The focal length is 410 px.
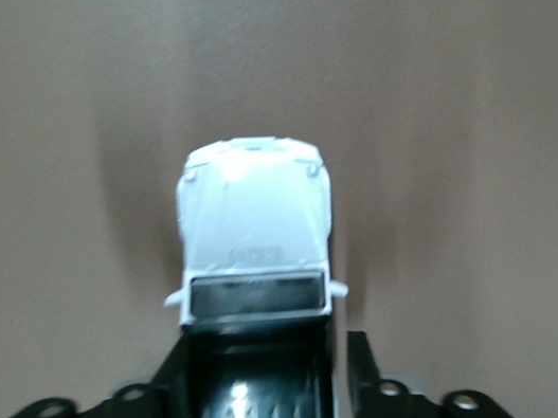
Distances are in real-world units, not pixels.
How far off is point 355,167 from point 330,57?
1.72 inches

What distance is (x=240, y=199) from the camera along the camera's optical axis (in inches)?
5.27

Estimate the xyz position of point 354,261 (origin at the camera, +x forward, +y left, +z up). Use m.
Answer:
(0.168, -0.031, -0.022)

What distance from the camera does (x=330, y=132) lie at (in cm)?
16.0

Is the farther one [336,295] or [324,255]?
[336,295]

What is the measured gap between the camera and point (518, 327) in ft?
0.578

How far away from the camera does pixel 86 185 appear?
0.523 ft

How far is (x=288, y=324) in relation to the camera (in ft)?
0.426

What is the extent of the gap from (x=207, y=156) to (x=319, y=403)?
0.283 ft

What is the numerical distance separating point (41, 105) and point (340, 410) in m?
0.173

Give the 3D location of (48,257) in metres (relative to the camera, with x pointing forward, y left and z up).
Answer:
(0.163, 0.089, -0.019)

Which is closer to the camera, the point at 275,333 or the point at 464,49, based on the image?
the point at 275,333

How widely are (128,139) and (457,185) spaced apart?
13.2 centimetres

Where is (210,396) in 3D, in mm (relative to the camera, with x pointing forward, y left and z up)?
(129, 21, -58)

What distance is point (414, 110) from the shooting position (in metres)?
0.159

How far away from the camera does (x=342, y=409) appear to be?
181 millimetres

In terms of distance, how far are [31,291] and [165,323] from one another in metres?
0.053

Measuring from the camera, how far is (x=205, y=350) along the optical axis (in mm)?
130

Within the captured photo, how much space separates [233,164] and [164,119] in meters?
0.041

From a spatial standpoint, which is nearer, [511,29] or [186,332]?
[186,332]

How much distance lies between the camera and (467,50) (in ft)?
0.513
